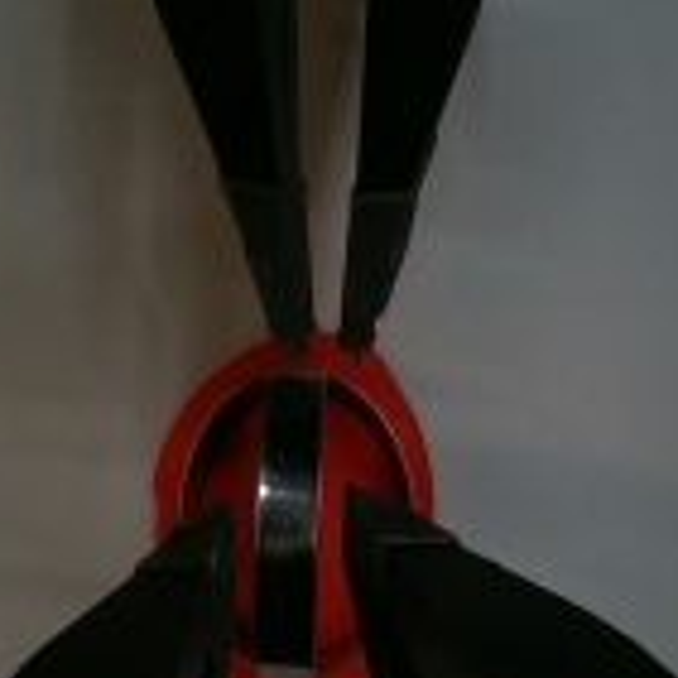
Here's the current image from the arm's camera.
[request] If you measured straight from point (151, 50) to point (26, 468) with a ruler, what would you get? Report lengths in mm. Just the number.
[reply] 102
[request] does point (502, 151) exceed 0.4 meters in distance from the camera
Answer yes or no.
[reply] No.
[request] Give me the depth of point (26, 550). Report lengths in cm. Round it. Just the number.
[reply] 21
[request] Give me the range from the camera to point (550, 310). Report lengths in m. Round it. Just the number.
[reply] 0.22
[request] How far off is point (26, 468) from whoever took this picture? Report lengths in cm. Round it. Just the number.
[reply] 21
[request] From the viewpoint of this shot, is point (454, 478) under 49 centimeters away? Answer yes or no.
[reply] Yes.
